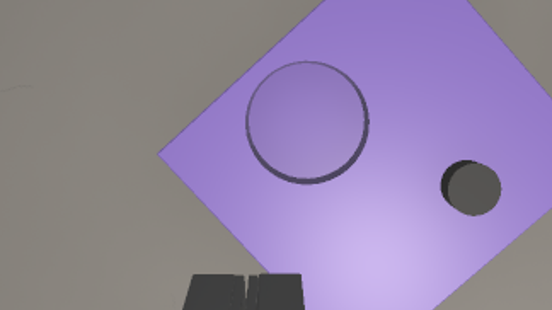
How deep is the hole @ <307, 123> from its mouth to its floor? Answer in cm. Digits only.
1.3

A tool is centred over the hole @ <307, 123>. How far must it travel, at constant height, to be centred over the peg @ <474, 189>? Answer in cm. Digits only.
5.6

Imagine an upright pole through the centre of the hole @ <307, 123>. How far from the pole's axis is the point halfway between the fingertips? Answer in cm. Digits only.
3.8

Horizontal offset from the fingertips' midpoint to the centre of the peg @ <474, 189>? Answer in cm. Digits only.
6.8

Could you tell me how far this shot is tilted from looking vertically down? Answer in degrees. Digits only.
7

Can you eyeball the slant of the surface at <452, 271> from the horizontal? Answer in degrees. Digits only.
0

